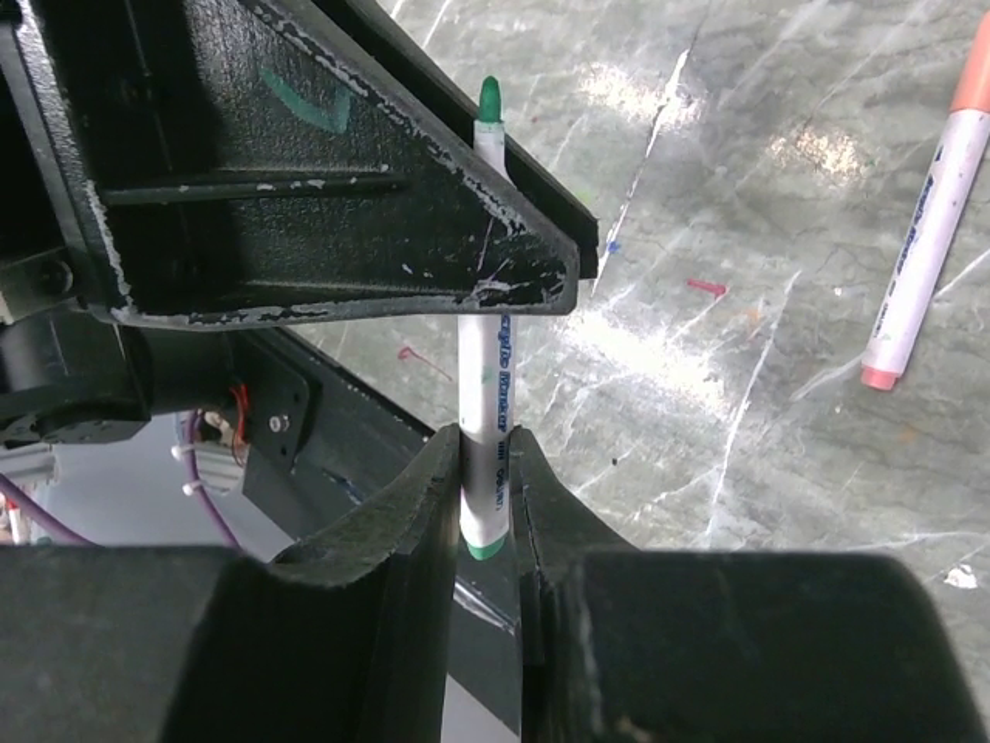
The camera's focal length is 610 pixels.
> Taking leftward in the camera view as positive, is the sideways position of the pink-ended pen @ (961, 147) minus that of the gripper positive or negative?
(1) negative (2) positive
1
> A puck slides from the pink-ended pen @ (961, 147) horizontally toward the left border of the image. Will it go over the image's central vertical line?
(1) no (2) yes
2
